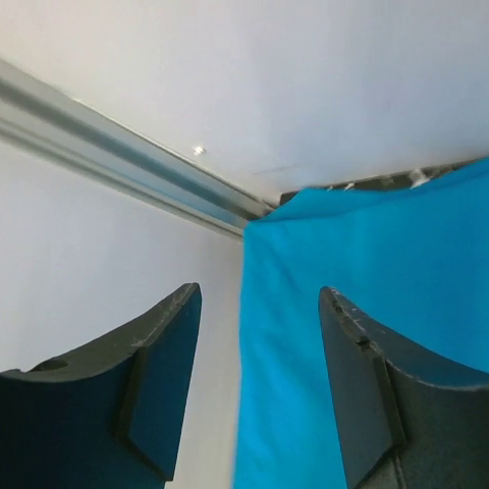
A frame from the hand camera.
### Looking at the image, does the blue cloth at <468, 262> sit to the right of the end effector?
Yes

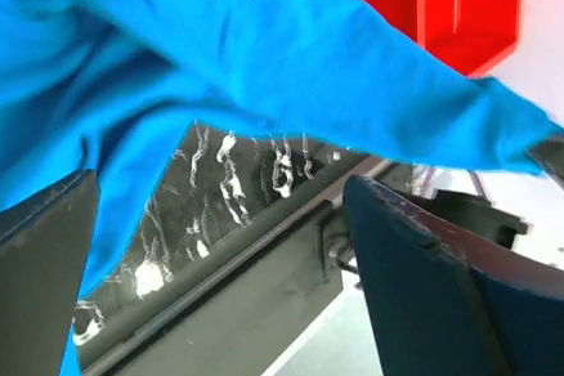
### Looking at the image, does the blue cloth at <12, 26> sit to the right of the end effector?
No

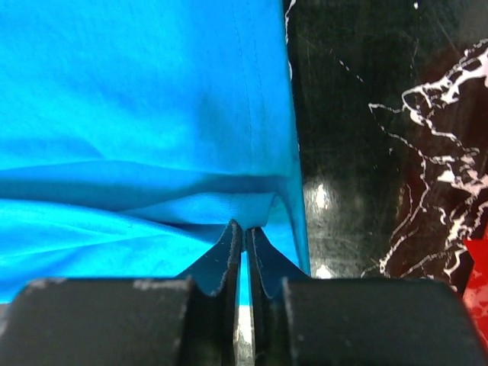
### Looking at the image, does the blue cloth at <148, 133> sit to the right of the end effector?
No

